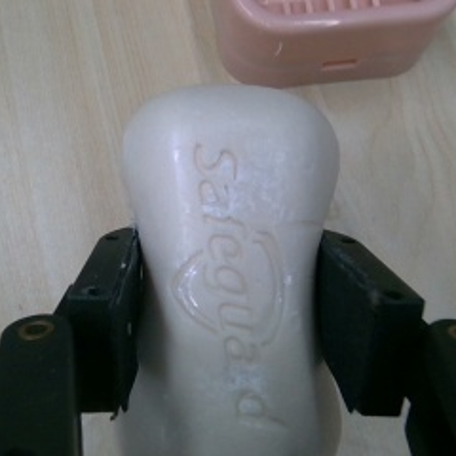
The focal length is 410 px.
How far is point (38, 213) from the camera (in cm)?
16.0
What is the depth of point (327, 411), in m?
0.079
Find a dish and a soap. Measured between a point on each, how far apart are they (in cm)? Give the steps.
Dish: at (333, 44), depth ~ 14.4 cm
Soap: at (228, 276), depth ~ 7.1 cm
Gap in the image plane ~ 8.5 cm
Depth gap = 14.4 - 7.1 = 7.3 cm
Total distance = sqrt(gap in the image plane**2 + depth gap**2) = sqrt(8.5**2 + 7.3**2) = 11.2 cm
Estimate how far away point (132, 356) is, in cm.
7.7
